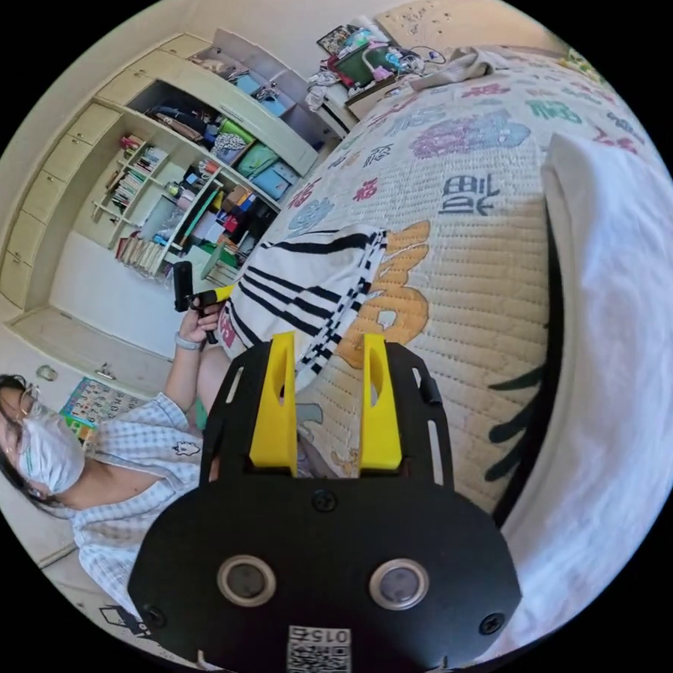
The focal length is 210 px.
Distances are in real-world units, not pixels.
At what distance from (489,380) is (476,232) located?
0.395 ft

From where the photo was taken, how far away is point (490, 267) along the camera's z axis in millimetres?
127

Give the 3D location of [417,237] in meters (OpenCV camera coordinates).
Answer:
(0.079, -0.094, 0.182)

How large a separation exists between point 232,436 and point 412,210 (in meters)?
0.25

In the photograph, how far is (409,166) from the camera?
224 mm

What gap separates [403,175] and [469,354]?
0.25m

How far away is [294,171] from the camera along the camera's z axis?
181.8 centimetres

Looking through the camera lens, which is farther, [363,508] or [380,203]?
[380,203]

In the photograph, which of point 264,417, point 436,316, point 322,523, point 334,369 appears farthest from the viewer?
point 334,369

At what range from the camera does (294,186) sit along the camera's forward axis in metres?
1.84

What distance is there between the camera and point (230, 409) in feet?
0.23

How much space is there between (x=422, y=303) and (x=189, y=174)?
2450 mm

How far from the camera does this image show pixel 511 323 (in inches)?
4.23

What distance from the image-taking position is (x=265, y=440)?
0.206 feet

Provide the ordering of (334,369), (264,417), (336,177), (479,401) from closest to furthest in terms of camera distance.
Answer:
(264,417) < (479,401) < (334,369) < (336,177)

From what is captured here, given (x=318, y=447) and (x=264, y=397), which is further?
(x=318, y=447)

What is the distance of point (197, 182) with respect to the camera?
1394 mm

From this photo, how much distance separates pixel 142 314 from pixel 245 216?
60.25 inches

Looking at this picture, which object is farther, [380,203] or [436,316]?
[380,203]

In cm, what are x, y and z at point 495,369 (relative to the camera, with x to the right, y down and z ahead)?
(9.6, 1.9, 10.6)

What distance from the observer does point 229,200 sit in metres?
1.52

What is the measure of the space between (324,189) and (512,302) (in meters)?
0.43

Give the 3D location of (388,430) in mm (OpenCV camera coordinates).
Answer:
(18, 32, 67)
